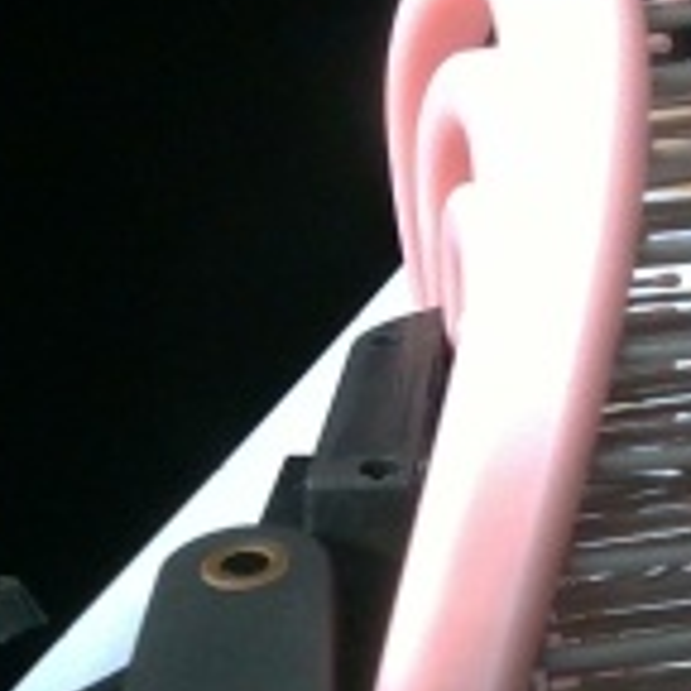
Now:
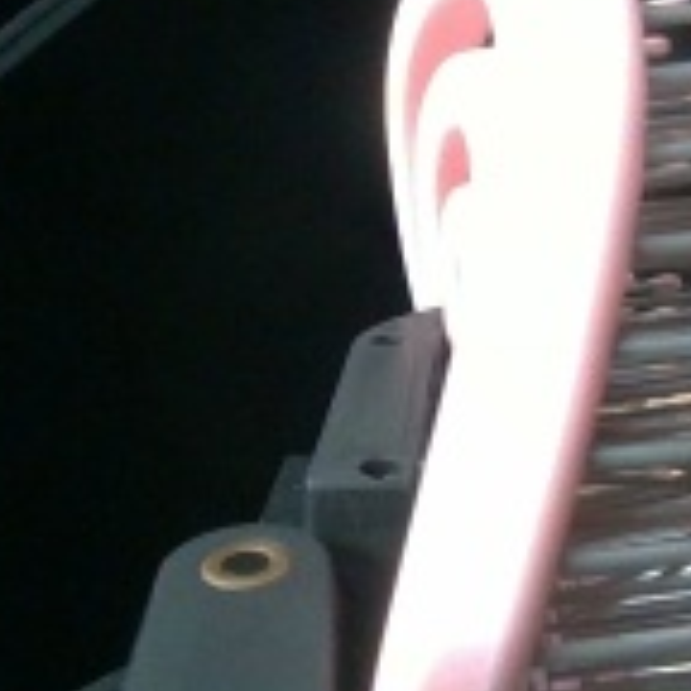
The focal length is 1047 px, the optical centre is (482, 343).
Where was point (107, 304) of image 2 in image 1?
[223, 28]
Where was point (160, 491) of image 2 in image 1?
[268, 225]
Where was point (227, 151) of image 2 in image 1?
out of view
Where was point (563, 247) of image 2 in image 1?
moved
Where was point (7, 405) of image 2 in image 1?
[123, 122]
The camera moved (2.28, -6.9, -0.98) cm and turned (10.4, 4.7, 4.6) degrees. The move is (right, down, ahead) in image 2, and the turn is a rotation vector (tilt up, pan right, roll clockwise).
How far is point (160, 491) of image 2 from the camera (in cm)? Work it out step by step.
Match in image 1: (268, 225)
Lens distortion: small
Corrected for the turn = (268, 225) rotated by (-10.4, -4.7, -4.6) degrees = (176, 436)
Parallax in y = 436 - 491 = -55 px
Pixels from centre = 436 - 343 = 93 px
Depth = (focal length · move down - pixels from centre · move ahead) / parallax = (1047 · (-6.9) - 93 · (-0.98)) / (-55) = (-7224.3 - (-91.14)) / (-55) = -7133.16 / (-55) = 129.7 cm
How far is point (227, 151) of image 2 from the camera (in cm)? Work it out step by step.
Match in image 1: out of view, so can't triangulate
Depth ≈ 133.0 cm
